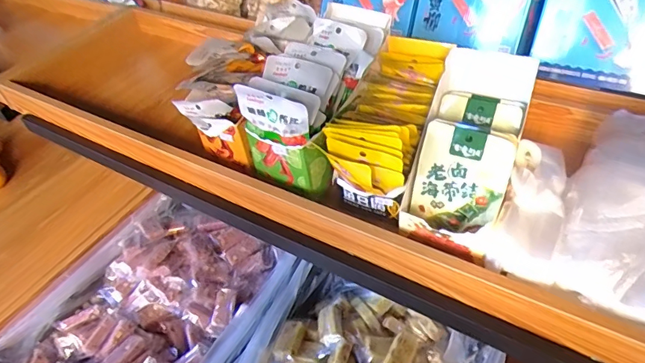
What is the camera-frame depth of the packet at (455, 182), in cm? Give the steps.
Edges: (473, 127), (449, 230)
Actual span across the view ~ 11.5 cm
Span in pixels = sqrt((473 - 449)**2 + (230 - 127)**2) = 106 px
Focal length ~ 450 px
Depth = focal length * actual span / span in pixels = 450 * 11.5 / 106 = 48.8 cm
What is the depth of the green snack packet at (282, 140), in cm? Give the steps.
Edges: (235, 85), (323, 193)
Actual span across the view ~ 17.1 cm
Span in pixels = sqrt((323 - 235)**2 + (193 - 85)**2) = 139 px
Depth = focal length * actual span / span in pixels = 450 * 17.1 / 139 = 55.4 cm
